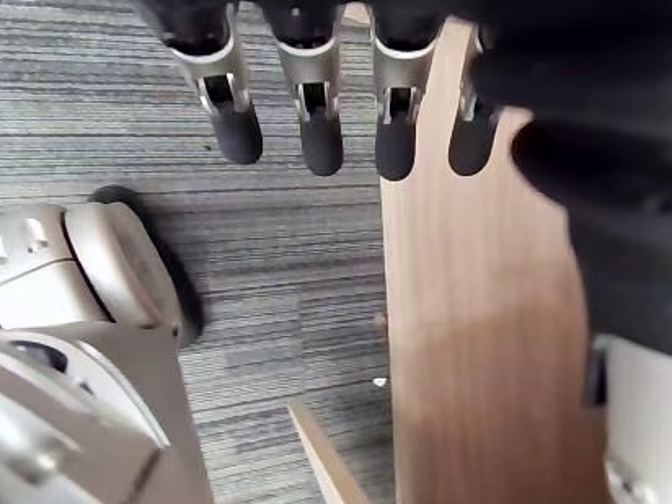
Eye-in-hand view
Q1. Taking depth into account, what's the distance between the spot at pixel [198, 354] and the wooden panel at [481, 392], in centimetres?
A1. approximately 34.9 cm

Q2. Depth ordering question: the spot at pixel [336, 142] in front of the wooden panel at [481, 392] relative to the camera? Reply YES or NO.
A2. YES

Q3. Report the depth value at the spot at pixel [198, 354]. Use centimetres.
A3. approximately 58.4 cm

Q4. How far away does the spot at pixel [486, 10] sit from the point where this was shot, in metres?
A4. approximately 0.050 m

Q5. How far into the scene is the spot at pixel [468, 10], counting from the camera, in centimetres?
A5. approximately 5.3 cm

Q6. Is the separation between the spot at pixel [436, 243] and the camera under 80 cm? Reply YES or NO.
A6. YES

